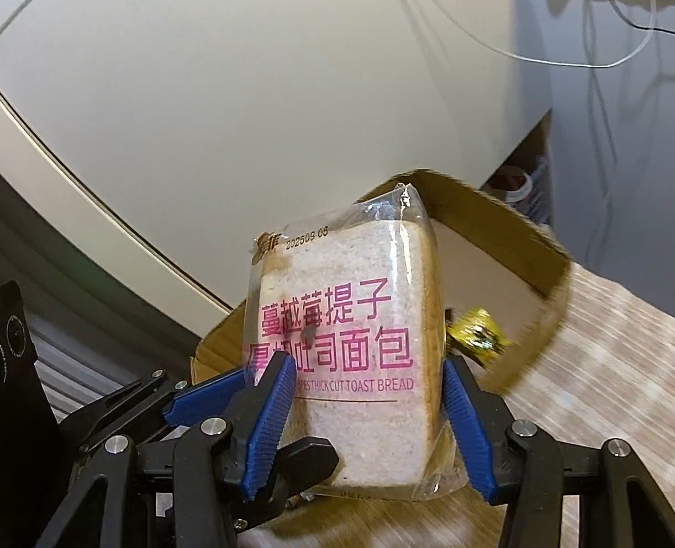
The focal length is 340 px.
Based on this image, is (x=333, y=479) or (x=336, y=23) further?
(x=336, y=23)

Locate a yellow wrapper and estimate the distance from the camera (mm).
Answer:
(475,338), 202 mm

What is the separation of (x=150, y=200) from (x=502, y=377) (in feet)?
0.94

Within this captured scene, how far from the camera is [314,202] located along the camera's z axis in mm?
340

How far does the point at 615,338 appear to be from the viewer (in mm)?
165

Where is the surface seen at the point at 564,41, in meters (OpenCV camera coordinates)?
(0.355, -0.381, 0.358)

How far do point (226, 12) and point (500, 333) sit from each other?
1.051 ft

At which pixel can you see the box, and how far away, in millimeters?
(500, 241), 229 millimeters

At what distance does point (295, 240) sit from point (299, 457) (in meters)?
0.09

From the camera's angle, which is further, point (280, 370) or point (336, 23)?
point (336, 23)

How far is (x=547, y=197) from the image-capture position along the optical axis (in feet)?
2.17

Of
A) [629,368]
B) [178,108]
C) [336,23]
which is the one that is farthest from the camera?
[336,23]

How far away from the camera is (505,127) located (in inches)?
17.64

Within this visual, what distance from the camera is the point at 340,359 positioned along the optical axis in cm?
11.2

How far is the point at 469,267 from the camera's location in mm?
254

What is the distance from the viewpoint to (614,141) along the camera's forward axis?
0.42m

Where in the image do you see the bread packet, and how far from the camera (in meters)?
(352, 324), 0.112 meters

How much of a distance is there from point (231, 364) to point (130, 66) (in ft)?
0.89

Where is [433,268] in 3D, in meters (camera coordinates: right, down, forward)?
(0.032, -0.002, 0.109)

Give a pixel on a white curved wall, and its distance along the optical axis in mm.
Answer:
(196, 91), 229 mm

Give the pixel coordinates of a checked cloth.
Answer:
[666,395]

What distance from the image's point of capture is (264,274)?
148 mm
